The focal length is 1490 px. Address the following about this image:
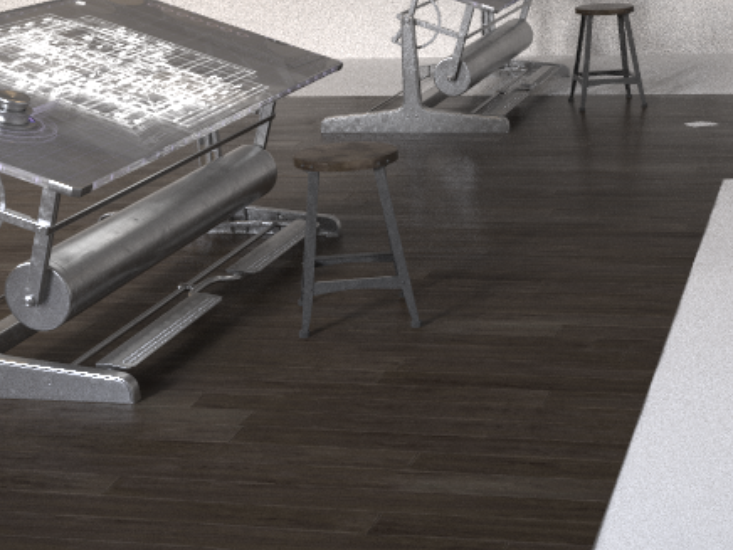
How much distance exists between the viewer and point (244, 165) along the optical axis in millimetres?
5328

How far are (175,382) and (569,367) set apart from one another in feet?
3.57

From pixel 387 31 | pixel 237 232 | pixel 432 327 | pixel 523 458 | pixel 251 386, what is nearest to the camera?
pixel 523 458

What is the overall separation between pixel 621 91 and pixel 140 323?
172 inches

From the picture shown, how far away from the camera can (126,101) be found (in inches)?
177

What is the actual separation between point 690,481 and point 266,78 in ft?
7.88

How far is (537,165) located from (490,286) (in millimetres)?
1845

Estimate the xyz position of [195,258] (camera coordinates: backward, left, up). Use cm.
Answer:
(-545, 61, 6)

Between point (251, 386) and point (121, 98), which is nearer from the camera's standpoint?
point (251, 386)

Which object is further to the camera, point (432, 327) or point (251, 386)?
point (432, 327)

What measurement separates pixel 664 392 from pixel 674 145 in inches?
126

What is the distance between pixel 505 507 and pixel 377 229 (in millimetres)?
2537

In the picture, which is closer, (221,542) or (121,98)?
(221,542)

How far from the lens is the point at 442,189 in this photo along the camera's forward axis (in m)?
6.25

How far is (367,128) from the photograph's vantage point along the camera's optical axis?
7.59 m

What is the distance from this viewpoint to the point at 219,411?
3.94 metres

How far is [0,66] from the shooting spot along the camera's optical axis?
450 cm

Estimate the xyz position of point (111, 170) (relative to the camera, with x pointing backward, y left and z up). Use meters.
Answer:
(-3.91, 0.65, 0.27)

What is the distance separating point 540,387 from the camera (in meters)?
3.93

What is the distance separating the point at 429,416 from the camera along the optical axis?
3795 mm

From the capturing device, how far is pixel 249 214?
5733 millimetres

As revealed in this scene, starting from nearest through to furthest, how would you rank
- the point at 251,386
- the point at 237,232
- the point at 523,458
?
the point at 523,458
the point at 251,386
the point at 237,232

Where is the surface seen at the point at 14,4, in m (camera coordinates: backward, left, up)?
(-10.94, 2.48, 1.92)
